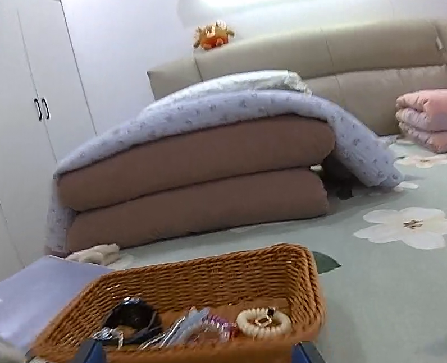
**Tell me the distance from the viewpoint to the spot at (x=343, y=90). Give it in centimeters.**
161.3 cm

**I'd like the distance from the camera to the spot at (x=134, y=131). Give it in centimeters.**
72.8 cm

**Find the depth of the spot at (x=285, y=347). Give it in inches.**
8.9 in

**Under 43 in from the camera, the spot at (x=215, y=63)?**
nope

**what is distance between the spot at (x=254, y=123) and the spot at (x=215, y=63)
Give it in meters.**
1.156 m

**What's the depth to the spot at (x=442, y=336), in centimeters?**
25.4 cm

